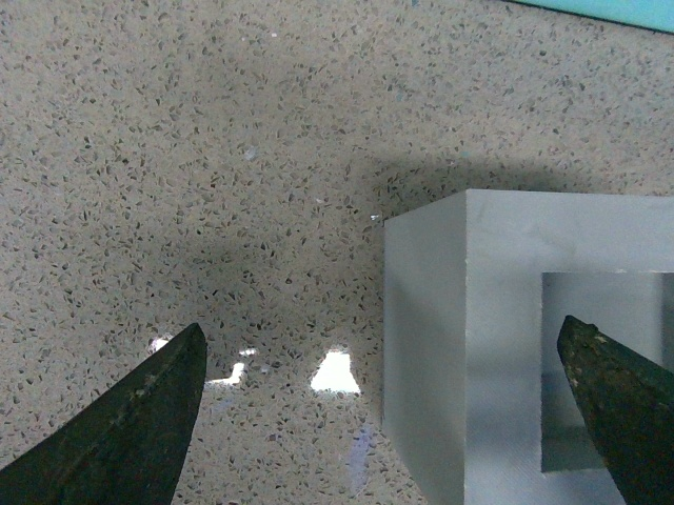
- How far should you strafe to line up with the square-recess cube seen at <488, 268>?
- 2.6cm right
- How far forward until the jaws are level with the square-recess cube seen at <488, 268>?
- about 0.6cm
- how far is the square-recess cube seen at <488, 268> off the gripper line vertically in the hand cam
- 1.5cm up
